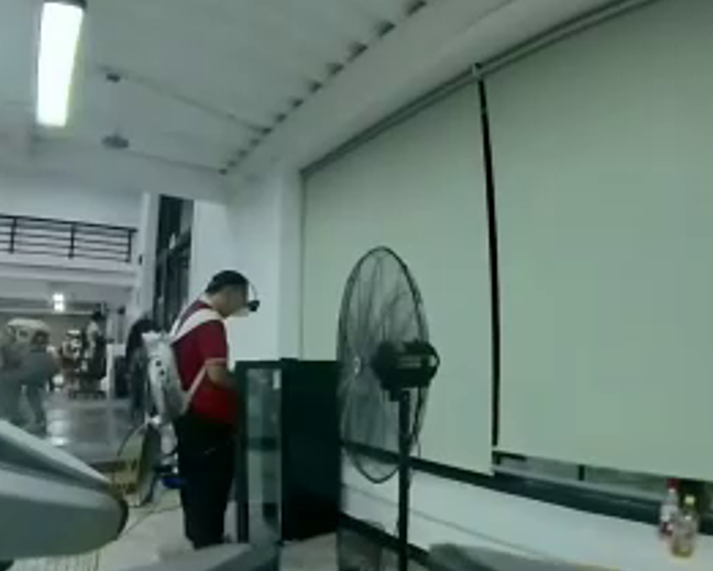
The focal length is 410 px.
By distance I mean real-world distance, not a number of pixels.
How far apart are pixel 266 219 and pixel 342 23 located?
167.2cm

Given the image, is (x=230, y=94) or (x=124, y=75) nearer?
(x=124, y=75)

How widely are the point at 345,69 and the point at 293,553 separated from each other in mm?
2933

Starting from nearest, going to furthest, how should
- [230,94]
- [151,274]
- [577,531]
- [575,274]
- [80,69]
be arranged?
[577,531], [575,274], [80,69], [230,94], [151,274]

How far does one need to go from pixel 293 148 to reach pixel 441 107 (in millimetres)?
1239

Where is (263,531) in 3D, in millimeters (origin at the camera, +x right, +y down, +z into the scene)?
(-511, 1332, 1979)

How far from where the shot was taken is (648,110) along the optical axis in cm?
143.0

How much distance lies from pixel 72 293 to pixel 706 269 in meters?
5.178

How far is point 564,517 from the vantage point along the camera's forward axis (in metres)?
1.477

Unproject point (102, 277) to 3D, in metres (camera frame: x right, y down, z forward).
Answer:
(-2.853, -0.156, 4.250)

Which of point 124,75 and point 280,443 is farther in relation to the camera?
point 124,75

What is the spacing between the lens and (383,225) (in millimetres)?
2589

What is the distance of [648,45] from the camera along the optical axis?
56.32 inches

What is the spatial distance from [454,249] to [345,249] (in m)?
0.940

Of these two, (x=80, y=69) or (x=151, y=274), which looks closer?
(x=80, y=69)

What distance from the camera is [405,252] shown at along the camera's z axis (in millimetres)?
2406

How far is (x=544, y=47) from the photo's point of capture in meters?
1.817

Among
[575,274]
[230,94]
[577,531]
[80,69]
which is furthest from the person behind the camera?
[230,94]

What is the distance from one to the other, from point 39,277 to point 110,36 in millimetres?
2988

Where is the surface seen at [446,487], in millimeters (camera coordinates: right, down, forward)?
(481, 1050, 1979)

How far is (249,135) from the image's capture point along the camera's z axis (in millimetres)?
3429

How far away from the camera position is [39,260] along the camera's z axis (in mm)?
3899

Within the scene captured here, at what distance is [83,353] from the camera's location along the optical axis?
150.21 inches
